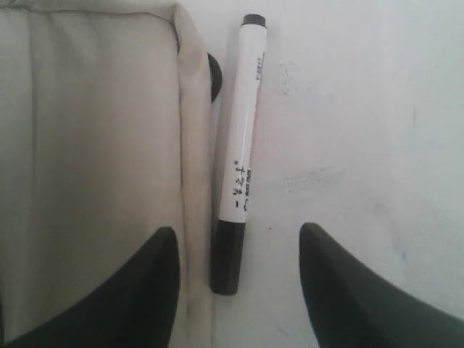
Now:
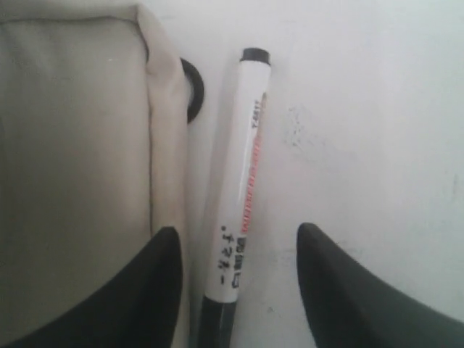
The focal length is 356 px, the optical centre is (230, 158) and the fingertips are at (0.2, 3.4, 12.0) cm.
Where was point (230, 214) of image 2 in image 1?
[239, 151]
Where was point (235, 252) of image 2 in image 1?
[246, 182]
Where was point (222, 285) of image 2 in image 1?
[236, 208]
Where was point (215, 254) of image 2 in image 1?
[229, 184]
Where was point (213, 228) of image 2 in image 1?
[226, 163]
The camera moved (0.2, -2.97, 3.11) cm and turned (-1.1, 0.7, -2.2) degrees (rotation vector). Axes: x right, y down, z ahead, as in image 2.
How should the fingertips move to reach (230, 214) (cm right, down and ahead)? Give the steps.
Same point in image 1: (239, 151)
Lens distortion: small
With the camera's turn undone = (239, 151) rotated by (1.1, -0.7, 2.2) degrees = (235, 144)
Parallax in y = 144 − 214 = -70 px
Pixels from centre = 144 − 158 = -14 px
Depth = (focal length × move down − pixels from centre × move ahead) / parallax = (356 × (-2.97) − (-14) × 3.11) / (-70) = (-1057.32 − (-43.54)) / (-70) = -1013.78 / (-70) = 14.5 cm
Right of the camera = (x − centre x) × depth / focal length = (230 − 230) × 14.5 / 356 = 0.0 cm
Down from the camera = (y − centre y) × depth / focal length = (214 − 158) × 14.5 / 356 = 2.3 cm
Offset = (right, down, depth) − fingertips = (0.0, 2.3, 14.5) − (0.2, 3.4, 12.0) = (-0.2, -1.1, 2.5) cm
Between the fingers? no
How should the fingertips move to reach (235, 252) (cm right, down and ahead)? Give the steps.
Same point in image 1: (246, 182)
Lens distortion: small
With the camera's turn undone = (246, 182) rotated by (1.1, -0.7, 2.2) degrees = (241, 176)
Parallax in y = 176 − 252 = -76 px
Pixels from centre = 176 − 158 = 18 px
Depth = (focal length × move down − pixels from centre × move ahead) / parallax = (356 × (-2.97) − 18 × 3.11) / (-76) = (-1057.32 − 55.98) / (-76) = -1113.3 / (-76) = 14.6 cm
Right of the camera = (x − centre x) × depth / focal length = (235 − 230) × 14.6 / 356 = 0.2 cm
Down from the camera = (y − centre y) × depth / focal length = (252 − 158) × 14.6 / 356 = 3.9 cm
Offset = (right, down, depth) − fingertips = (0.2, 3.9, 14.6) − (0.2, 3.4, 12.0) = (0.0, 0.5, 2.6) cm
Between the fingers? no
